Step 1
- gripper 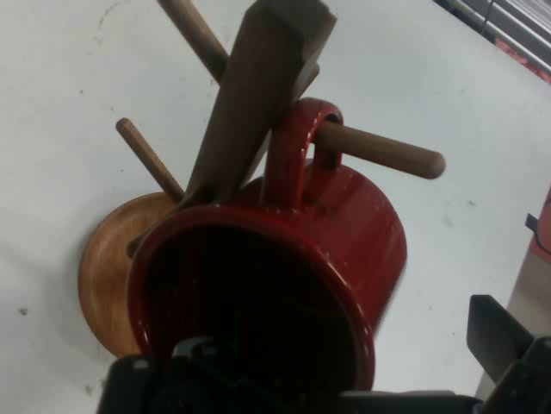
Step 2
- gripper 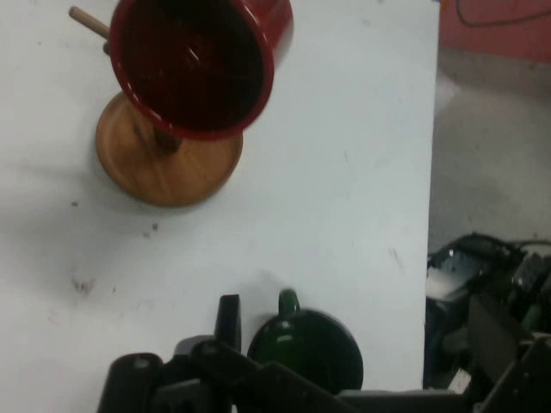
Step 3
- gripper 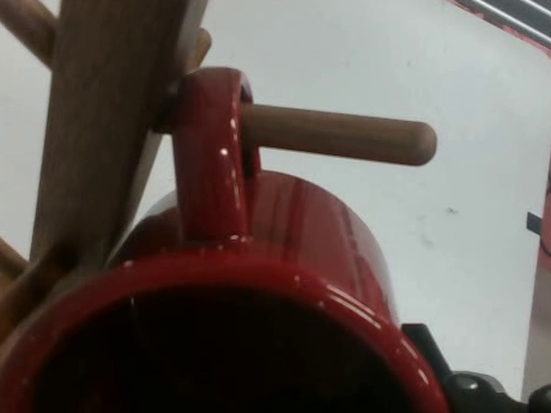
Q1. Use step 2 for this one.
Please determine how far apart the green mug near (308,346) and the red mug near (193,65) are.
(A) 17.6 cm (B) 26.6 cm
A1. B

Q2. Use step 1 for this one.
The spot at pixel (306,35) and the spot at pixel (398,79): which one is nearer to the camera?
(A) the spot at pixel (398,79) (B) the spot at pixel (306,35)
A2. B

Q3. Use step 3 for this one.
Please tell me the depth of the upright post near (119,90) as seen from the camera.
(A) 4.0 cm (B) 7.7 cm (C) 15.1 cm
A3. C

